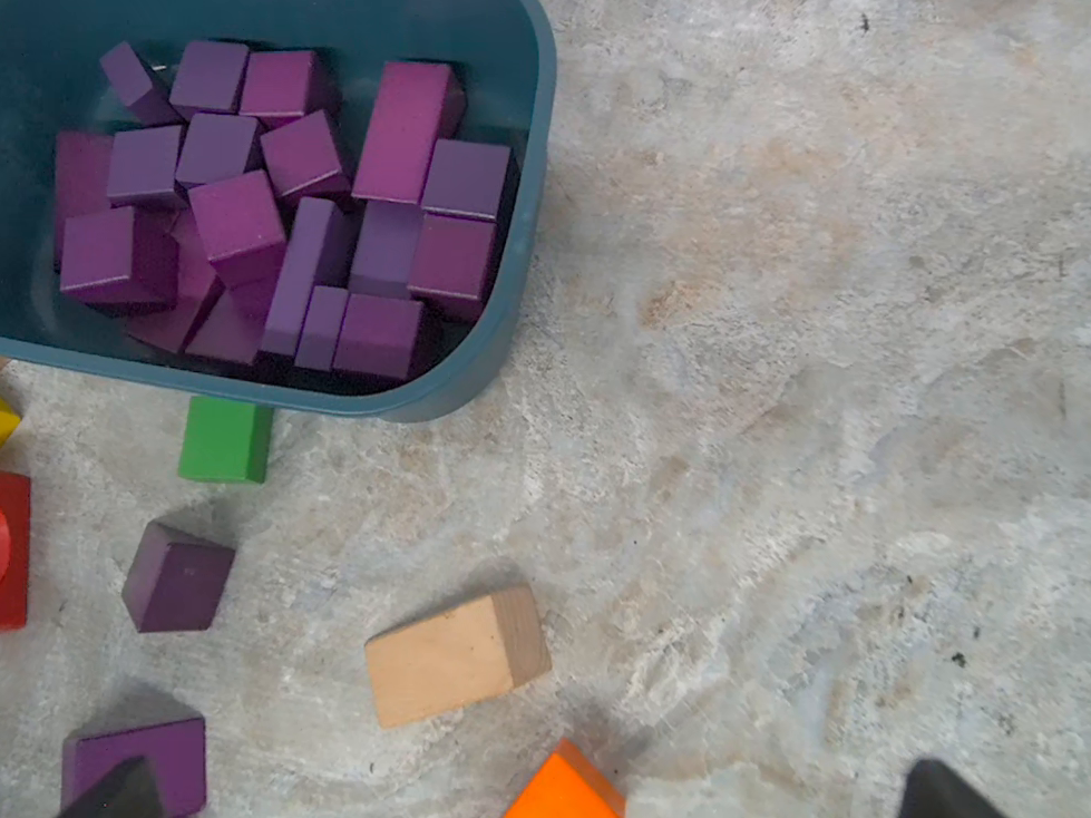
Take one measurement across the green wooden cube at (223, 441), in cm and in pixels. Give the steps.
Actual size ≈ 3.3 cm
Edge pixels: (183, 436), (267, 448)
Size in pixels = √((267 - 183)² + (448 - 436)²) = 85 px
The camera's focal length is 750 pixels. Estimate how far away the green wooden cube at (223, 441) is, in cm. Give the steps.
Distance from the camera = focal length · actual size / size in pixels = 750 · 3.3 / 85 = 29.1 cm
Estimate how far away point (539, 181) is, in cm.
25.0
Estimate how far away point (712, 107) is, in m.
0.320
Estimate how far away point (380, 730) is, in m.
0.275
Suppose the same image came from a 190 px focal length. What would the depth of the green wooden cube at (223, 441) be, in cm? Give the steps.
Distance from the camera = focal length · actual size / size in pixels = 190 · 3.3 / 85 = 7.4 cm
